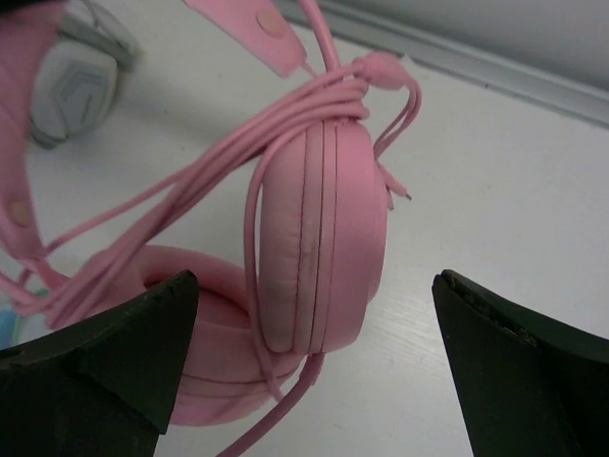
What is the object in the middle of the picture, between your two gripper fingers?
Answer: It is a pair of pink headphones with a thin cable wrapped around it.
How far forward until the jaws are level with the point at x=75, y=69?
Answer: The point at x=75, y=69 is 31.3 cm ahead.
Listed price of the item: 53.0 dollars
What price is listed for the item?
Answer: The listed price is 53.0 dollars.
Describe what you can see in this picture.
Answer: Pink headphones tangled in their own pink cable sit over a pale surface between two black gripper fingers, with a blurry greyish-white object at the upper left.
